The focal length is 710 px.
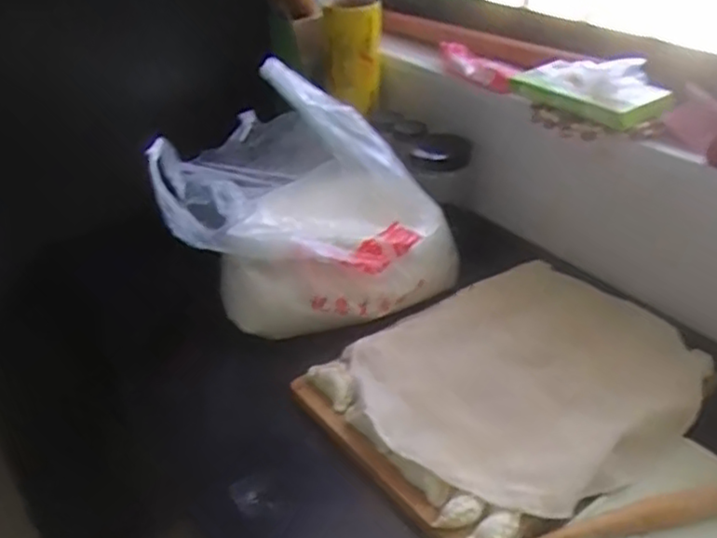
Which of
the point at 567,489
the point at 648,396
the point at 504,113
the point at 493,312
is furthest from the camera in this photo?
the point at 504,113

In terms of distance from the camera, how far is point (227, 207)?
2.955 ft

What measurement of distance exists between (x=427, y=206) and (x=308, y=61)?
1.434 ft

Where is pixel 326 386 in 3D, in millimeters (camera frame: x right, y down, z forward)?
(-36, 132, 788)

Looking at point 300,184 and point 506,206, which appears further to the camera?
point 506,206

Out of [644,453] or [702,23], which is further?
[702,23]

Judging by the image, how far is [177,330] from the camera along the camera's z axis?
1.386 m

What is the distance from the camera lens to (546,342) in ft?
2.688

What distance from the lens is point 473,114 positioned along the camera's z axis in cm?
112.9

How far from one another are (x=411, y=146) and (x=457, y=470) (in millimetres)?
600

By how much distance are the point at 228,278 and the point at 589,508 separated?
504 mm

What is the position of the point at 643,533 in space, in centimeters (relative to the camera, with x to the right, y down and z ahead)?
(25.9, 24.0, 63.9)

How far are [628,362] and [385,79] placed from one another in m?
0.617

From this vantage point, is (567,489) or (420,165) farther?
(420,165)

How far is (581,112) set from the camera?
0.840 m

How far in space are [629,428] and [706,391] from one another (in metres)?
0.138

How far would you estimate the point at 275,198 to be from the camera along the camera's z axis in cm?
88.8

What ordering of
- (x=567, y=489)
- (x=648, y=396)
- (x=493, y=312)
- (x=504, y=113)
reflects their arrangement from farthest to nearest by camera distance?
1. (x=504, y=113)
2. (x=493, y=312)
3. (x=648, y=396)
4. (x=567, y=489)

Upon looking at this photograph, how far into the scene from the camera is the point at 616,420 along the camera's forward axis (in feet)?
2.271

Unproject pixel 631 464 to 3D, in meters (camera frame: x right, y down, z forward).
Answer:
(0.270, 0.192, 0.696)

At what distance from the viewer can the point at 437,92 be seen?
1152 mm

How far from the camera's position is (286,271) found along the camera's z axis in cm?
87.1

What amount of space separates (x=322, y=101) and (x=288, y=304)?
254mm
